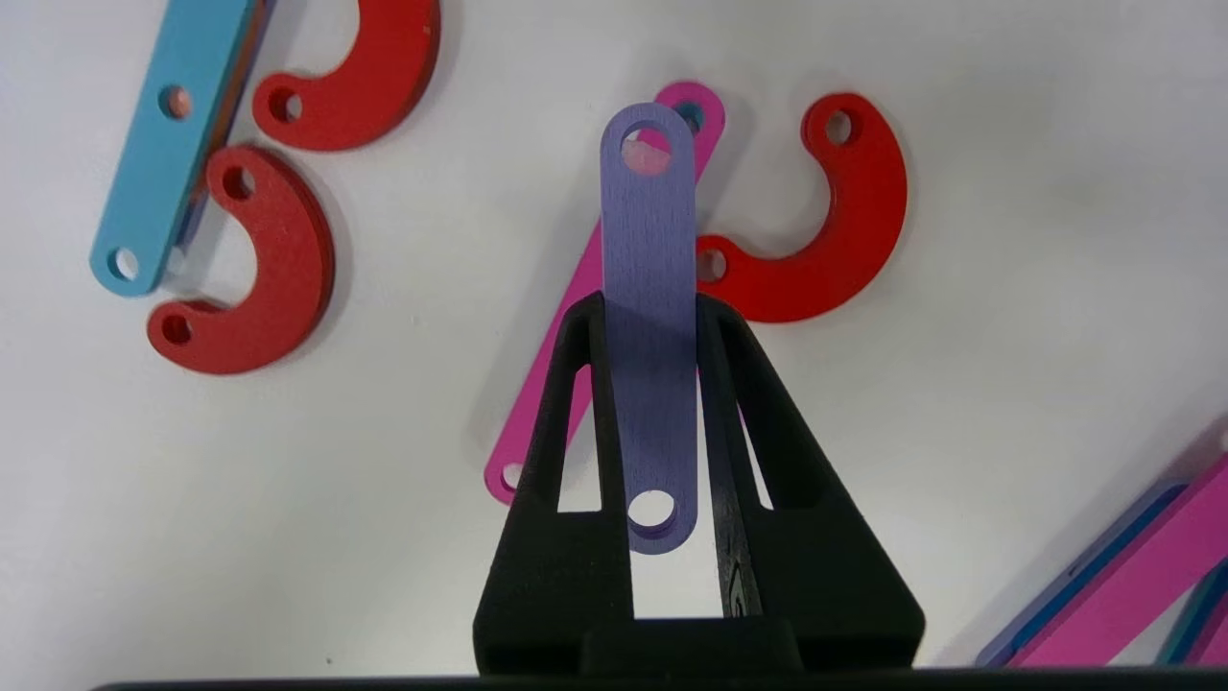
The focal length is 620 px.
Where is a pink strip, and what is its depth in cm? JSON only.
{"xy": [1178, 548], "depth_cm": 17.7}
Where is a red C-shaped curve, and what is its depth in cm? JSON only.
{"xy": [787, 289], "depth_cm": 17.5}
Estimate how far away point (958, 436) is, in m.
0.186
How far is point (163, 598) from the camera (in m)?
0.218
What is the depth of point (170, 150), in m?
0.174
